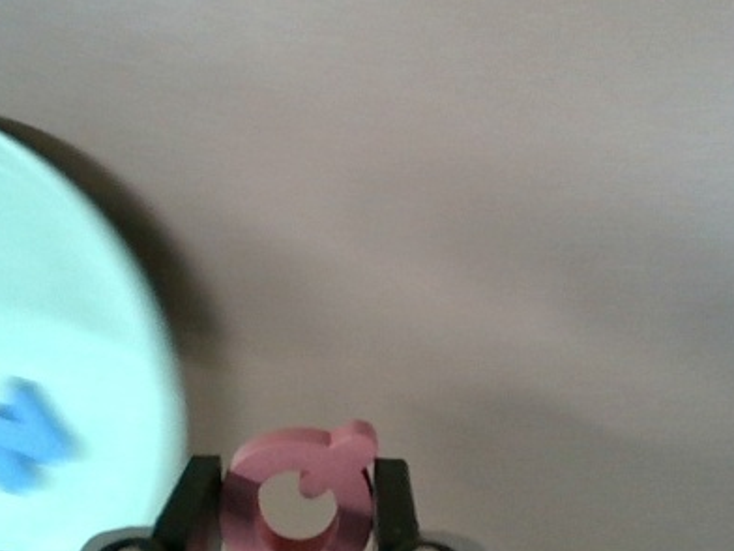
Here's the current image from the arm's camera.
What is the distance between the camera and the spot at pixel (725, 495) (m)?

0.250 m

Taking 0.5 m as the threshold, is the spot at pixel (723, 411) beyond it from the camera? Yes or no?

no

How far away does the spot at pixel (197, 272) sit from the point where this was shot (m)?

0.243 m

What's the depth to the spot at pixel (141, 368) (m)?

0.241 m

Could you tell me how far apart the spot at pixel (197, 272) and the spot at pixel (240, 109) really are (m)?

0.056 m

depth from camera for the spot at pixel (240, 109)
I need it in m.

0.228 m

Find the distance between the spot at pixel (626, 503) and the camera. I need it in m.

0.253 m

